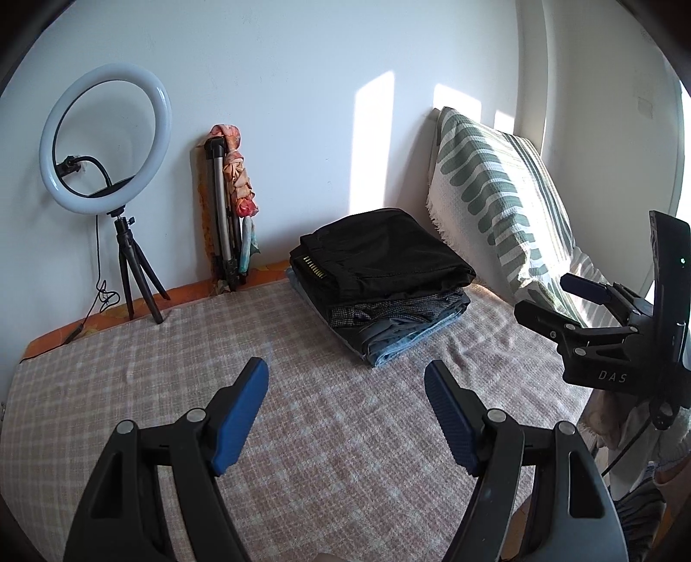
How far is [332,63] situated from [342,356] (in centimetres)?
59.2

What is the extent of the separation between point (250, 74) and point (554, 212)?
1.021 m

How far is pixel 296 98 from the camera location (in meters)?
0.437

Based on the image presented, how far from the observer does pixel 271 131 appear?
1.495ft

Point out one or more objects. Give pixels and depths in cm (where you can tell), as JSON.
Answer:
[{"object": "scarf", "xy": [235, 182], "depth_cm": 41.7}, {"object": "striped pillow", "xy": [488, 190], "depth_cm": 55.5}, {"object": "ring light", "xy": [106, 138]}]

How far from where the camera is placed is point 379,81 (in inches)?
19.10

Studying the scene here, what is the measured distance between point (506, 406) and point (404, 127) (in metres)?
0.666

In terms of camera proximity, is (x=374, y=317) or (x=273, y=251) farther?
(x=273, y=251)

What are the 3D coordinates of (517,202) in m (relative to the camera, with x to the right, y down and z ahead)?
(0.456, -0.235, 0.564)

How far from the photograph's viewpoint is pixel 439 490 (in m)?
0.223

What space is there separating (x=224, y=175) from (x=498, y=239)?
0.619 m

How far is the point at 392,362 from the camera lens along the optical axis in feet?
1.270

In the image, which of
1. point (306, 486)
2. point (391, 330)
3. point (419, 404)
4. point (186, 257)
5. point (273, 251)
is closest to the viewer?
point (306, 486)

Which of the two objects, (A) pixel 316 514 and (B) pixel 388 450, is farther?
(B) pixel 388 450

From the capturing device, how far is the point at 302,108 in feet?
1.496

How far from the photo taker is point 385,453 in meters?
0.267

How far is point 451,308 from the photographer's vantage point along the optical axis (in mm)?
413

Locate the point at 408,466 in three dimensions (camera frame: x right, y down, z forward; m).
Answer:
(0.074, 0.201, 0.252)
